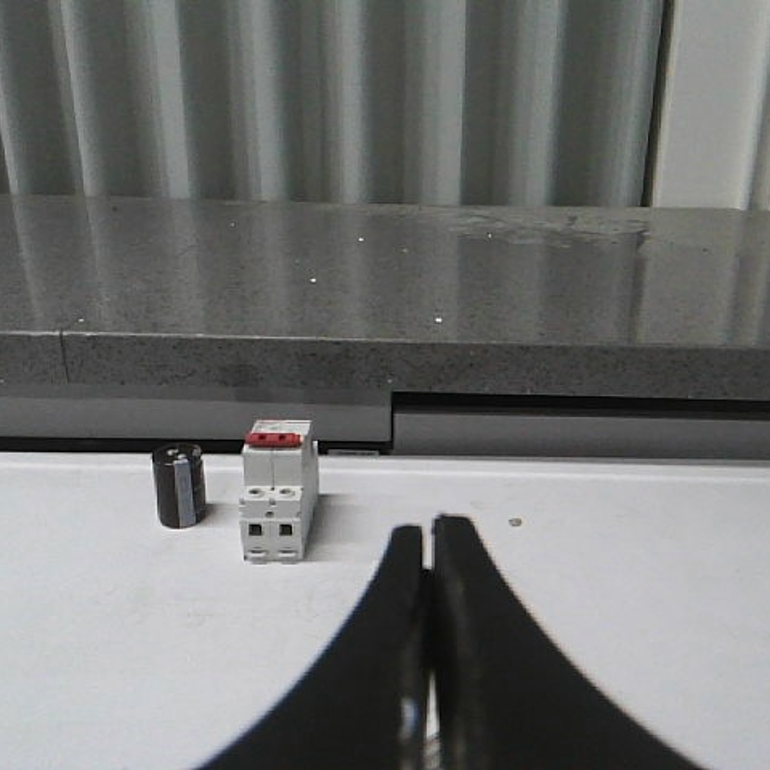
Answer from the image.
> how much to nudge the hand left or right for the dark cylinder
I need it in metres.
0.155 m to the left
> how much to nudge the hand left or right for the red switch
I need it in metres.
0.101 m to the left
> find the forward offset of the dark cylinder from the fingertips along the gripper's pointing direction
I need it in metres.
About 0.326 m
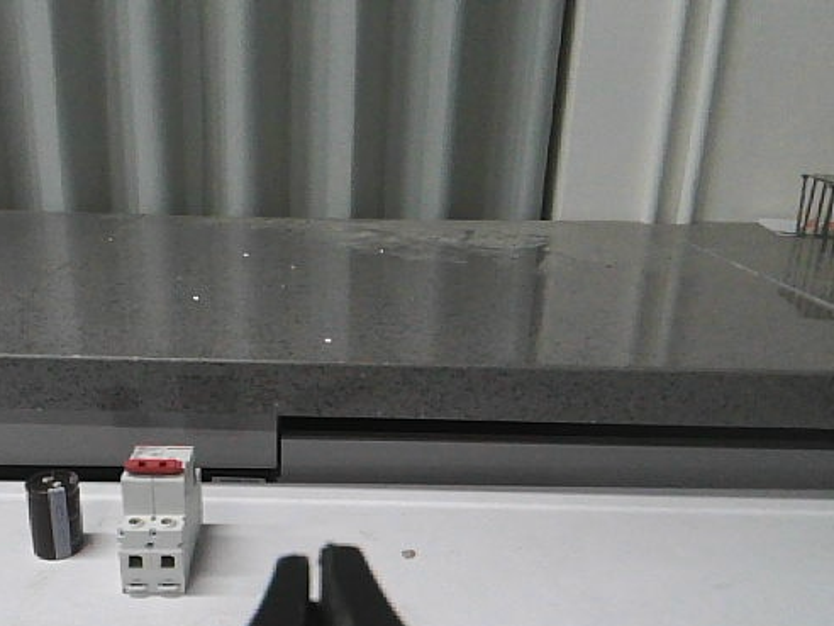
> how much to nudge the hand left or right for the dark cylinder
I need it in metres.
0.153 m to the left
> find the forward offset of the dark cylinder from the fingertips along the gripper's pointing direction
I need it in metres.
About 0.327 m
